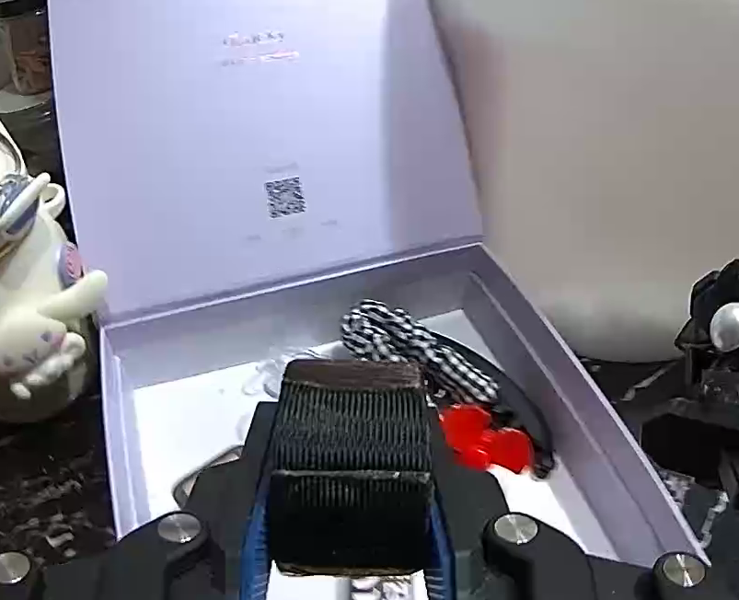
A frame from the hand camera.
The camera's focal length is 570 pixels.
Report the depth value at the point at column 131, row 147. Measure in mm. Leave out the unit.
266
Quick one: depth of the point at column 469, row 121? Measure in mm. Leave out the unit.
316
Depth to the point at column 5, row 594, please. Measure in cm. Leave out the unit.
5.8
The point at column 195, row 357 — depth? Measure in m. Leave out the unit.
0.307
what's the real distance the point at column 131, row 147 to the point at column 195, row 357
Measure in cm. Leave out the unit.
12.1
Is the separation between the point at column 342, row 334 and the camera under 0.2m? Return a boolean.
false
